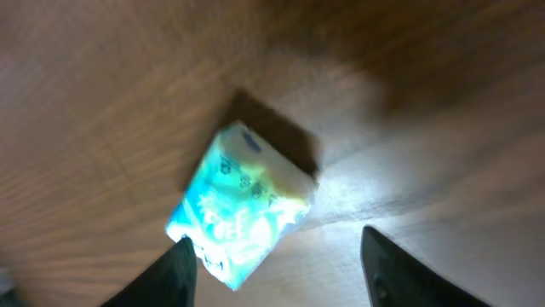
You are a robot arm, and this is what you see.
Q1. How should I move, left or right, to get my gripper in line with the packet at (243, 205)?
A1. Going by the photo, left.

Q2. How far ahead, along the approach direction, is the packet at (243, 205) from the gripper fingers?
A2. 1.1 in along the approach axis.

